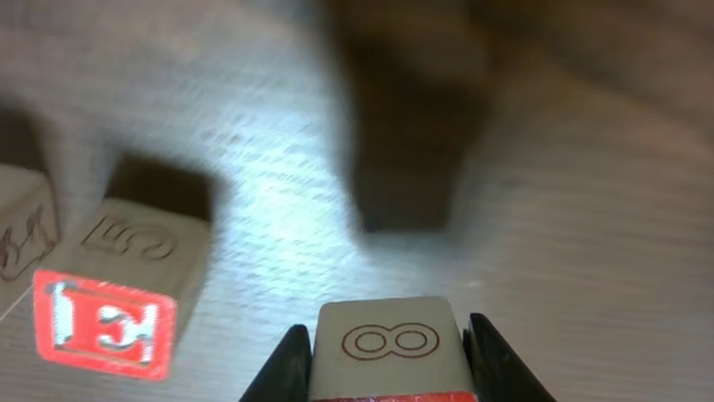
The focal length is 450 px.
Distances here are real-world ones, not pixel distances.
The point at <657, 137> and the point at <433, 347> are 8 centimetres apart.
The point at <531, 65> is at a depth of 10 centimetres.
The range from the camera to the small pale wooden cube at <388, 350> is 8 centimetres.
